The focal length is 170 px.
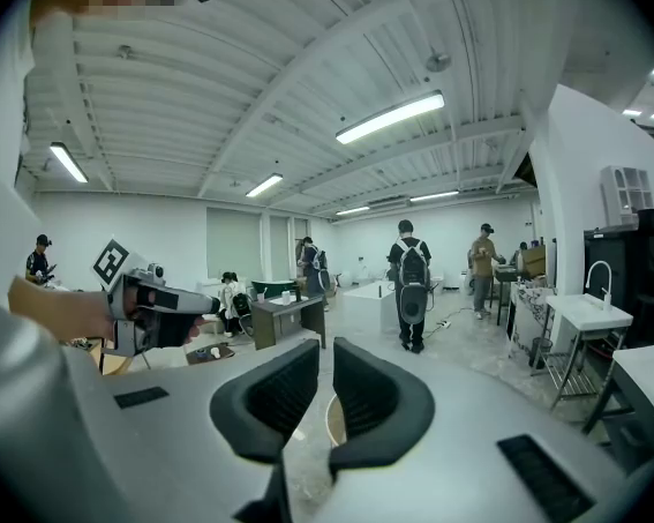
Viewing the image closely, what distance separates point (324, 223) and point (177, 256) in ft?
14.911

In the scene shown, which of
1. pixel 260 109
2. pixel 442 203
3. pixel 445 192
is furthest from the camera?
pixel 442 203

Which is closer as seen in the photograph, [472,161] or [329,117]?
[329,117]

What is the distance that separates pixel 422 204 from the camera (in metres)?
4.812

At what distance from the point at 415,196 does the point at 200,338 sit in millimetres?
5670

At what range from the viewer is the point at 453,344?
75.61 inches

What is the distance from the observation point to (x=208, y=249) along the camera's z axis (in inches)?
149.80

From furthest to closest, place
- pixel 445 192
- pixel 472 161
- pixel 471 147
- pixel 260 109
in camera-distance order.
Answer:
pixel 445 192 → pixel 472 161 → pixel 471 147 → pixel 260 109

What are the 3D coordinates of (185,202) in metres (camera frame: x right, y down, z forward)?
(-3.330, -1.344, 3.268)

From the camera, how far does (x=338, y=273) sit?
6.398 metres

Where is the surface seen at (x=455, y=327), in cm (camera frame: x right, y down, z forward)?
(208.0, 109.4, 238.4)

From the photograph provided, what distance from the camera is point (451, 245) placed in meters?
4.584

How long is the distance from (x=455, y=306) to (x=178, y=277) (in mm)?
6188

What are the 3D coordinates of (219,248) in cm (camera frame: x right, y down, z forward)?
(-275.9, -30.5, 405.2)

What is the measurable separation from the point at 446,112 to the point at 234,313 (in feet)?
13.577

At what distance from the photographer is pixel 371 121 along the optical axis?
1.450 m

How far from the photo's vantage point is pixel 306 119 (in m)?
1.772

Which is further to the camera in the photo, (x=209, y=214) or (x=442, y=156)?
(x=209, y=214)

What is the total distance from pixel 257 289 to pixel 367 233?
160.47 inches

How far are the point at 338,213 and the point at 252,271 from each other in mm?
3291

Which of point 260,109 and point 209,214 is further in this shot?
point 209,214

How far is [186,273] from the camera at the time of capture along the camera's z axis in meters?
3.324

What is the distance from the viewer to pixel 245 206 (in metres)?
4.508
